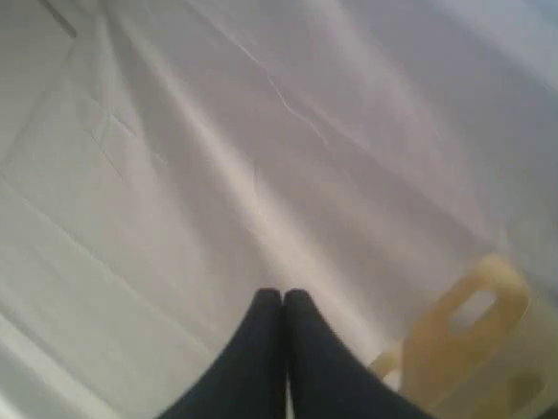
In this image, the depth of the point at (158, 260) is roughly 90 cm.
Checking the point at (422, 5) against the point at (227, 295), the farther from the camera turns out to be the point at (227, 295).
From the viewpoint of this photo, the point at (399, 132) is 78 cm away.
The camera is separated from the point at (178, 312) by 90 cm.
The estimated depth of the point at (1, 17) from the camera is 91 cm.
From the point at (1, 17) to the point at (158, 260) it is 56 cm.
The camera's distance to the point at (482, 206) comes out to 76 cm.
